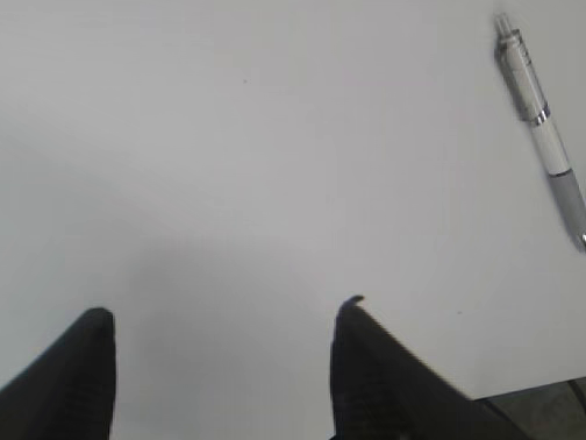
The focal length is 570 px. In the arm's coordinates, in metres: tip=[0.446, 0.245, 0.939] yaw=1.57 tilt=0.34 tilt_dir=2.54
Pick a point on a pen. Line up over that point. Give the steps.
Pen: pixel (514, 59)
Where the gripper would land: (153, 228)
Error right in the image ≈ 0.194 m
Error up in the image ≈ 0.089 m
Image right, in the arm's axes = (cos(yaw), sin(yaw)) = (cos(1.57), sin(1.57)) = (0.001, 1.000)
Image up, in the arm's axes = (-sin(yaw), cos(yaw)) = (-1.000, 0.001)
Move = error right * image right + error up * image up = 0.194 * (0.001, 1.000) + 0.089 * (-1.000, 0.001) = (-0.089, 0.194) m
Target = tip + move = (0.446, 0.245) + (-0.089, 0.194) = (0.357, 0.439) m
Length of the move = sqrt((-0.089)^2 + 0.194^2) = 0.213 m
Lined up to begin with (within 0.02 m)? 0.213 >= 0.02, so no
